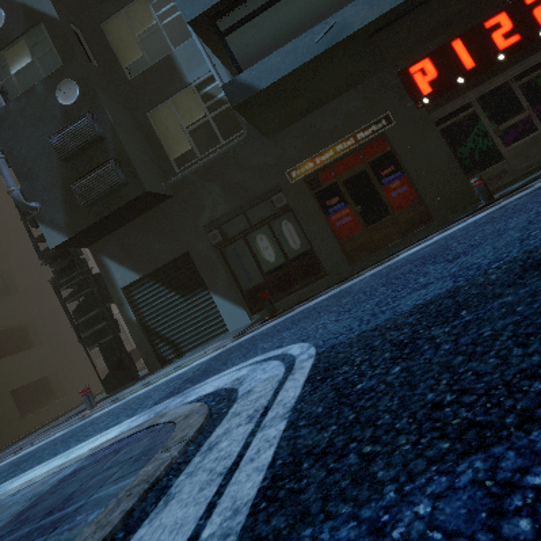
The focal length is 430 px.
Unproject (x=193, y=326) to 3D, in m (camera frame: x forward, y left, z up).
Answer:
(12.21, 2.10, -1.47)

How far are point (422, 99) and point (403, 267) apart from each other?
18.6 ft

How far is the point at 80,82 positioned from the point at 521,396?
469 inches

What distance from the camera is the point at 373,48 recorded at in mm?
9427

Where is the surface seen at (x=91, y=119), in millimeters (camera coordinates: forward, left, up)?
(10247, 4275, 3637)

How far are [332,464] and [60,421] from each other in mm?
14185

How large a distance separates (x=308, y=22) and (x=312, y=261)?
578 cm

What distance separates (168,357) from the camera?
1245 cm

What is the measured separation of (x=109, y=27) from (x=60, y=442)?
10.8m

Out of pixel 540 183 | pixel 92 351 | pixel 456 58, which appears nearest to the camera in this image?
pixel 540 183

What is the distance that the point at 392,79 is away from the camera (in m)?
10.3

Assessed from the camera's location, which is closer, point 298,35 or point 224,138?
point 298,35

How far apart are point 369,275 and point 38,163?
8.88 metres

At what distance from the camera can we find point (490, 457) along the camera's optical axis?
1.15 metres

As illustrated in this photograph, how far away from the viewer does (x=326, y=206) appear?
36.6 feet

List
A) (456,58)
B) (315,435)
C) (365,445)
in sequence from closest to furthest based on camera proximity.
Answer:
(365,445) < (315,435) < (456,58)

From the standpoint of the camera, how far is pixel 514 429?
1204mm

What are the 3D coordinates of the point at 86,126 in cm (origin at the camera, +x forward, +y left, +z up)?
(1025, 439, 347)

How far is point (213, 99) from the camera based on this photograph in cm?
1151

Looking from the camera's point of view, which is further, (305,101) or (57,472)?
(305,101)

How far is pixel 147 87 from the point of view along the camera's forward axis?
11795 mm

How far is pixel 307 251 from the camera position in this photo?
11567mm

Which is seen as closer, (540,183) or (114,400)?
(540,183)
